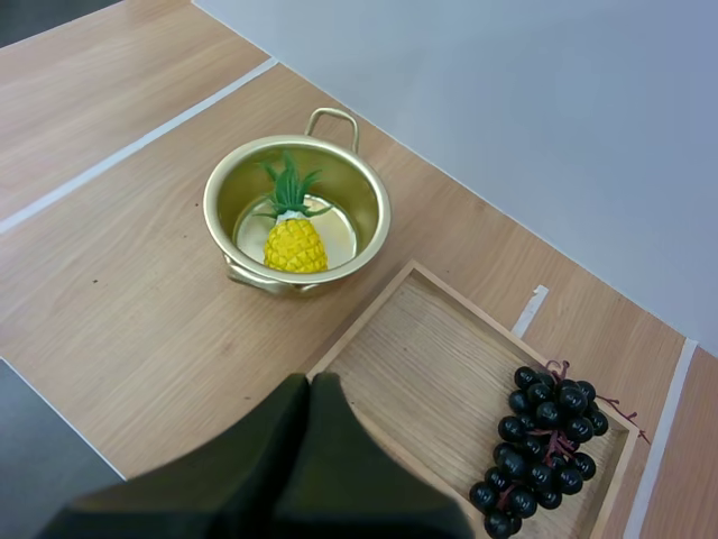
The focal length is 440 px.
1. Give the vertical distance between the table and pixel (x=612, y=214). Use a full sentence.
Pixel (x=612, y=214) is 3.2 inches above the table.
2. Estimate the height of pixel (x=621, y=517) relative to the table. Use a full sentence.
Pixel (x=621, y=517) is 0.0 inches above the table.
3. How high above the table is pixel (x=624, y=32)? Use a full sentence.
Pixel (x=624, y=32) is 8.9 inches above the table.
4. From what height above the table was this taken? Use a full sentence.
The lens's height over the table is 15.1 inches.
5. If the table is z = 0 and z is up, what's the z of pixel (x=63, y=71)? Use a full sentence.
Relative to the table, the height of pixel (x=63, y=71) is 0.0 inches.
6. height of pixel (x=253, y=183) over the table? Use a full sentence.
Relative to the table, the height of pixel (x=253, y=183) is 1.3 inches.
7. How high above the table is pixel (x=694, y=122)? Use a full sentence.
Measured up from the table, pixel (x=694, y=122) is at 7.7 inches.
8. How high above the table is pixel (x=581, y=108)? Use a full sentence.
Pixel (x=581, y=108) is 6.3 inches above the table.
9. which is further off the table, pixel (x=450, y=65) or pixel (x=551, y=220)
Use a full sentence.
Of pixel (x=450, y=65) and pixel (x=551, y=220), pixel (x=450, y=65) is higher.
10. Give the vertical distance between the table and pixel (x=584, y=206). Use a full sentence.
Measured up from the table, pixel (x=584, y=206) is at 2.9 inches.
